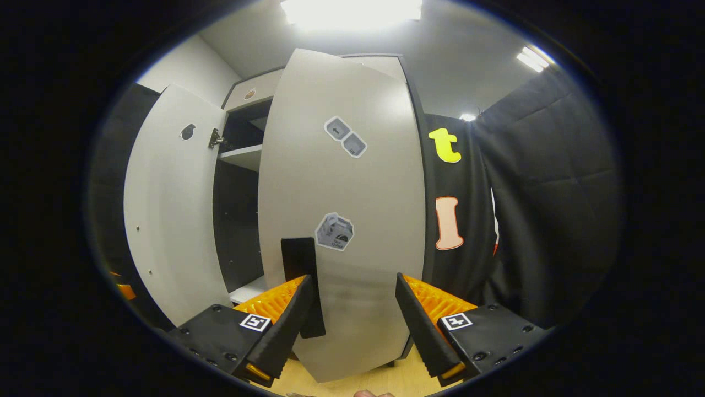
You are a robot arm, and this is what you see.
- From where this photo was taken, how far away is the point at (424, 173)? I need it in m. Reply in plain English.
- The distance between the lens and the point at (424, 173) is 0.261 metres.
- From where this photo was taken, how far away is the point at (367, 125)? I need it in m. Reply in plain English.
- The distance between the lens and the point at (367, 125) is 0.254 metres.
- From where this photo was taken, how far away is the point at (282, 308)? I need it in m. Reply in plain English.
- The distance between the lens and the point at (282, 308) is 0.091 metres.
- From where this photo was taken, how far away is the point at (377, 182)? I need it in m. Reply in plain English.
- The distance between the lens and the point at (377, 182) is 0.248 metres.
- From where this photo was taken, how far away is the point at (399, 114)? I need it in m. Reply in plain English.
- The distance between the lens and the point at (399, 114) is 0.267 metres.
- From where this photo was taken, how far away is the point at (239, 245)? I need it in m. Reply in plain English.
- The distance between the lens and the point at (239, 245) is 0.431 metres.
